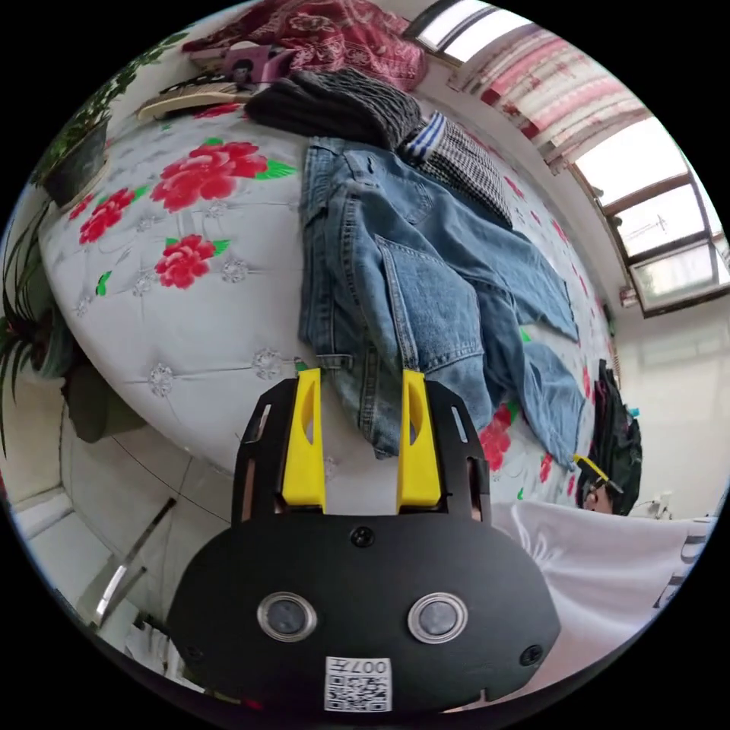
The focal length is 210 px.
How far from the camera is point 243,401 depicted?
0.205 meters

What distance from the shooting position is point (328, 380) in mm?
243

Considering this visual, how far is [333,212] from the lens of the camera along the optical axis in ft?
0.659

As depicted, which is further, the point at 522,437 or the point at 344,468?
the point at 522,437

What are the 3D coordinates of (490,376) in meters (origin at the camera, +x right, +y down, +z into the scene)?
(0.215, 0.010, 0.340)

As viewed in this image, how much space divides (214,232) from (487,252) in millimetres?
516

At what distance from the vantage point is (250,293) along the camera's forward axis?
22.6cm

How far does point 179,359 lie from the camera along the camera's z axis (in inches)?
7.17

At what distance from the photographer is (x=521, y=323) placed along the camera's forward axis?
43.5cm

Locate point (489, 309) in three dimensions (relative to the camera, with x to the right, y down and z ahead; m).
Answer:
(0.206, -0.105, 0.322)

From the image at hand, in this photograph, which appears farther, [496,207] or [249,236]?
[496,207]

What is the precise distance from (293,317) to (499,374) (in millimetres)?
347

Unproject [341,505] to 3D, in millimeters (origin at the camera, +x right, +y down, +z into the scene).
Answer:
(-32, 163, 230)

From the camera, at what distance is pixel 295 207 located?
26.3 centimetres

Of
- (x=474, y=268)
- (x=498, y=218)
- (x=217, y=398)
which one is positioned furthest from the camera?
(x=498, y=218)

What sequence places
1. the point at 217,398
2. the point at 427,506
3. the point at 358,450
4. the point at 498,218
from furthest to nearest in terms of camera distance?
the point at 498,218 > the point at 358,450 > the point at 217,398 > the point at 427,506

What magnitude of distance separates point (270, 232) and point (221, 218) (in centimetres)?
8.3

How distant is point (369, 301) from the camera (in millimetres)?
198

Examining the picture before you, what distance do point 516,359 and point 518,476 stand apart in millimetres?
259

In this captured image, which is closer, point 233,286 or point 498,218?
point 233,286

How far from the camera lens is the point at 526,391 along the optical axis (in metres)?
0.361

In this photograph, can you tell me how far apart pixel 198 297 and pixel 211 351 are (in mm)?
73

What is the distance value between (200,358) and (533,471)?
0.663m
